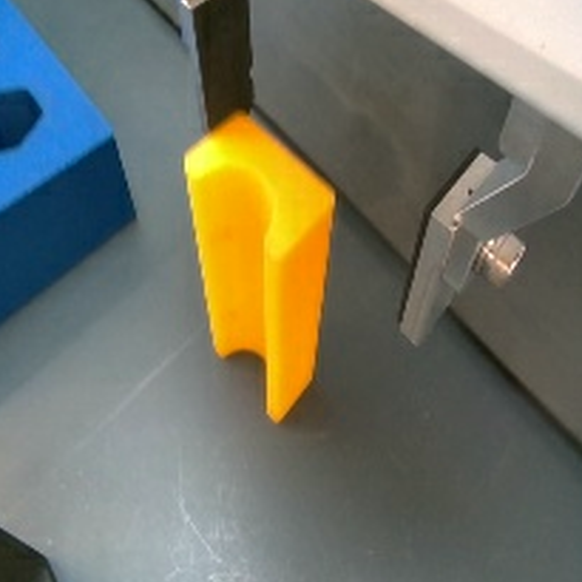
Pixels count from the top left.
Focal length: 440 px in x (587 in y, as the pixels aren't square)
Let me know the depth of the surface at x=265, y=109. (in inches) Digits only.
12.1
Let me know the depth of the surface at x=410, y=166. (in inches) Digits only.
9.9
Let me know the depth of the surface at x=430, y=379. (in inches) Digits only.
9.1
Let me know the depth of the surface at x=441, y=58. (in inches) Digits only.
9.5
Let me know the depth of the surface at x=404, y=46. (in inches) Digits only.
9.9
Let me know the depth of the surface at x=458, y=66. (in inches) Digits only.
9.3
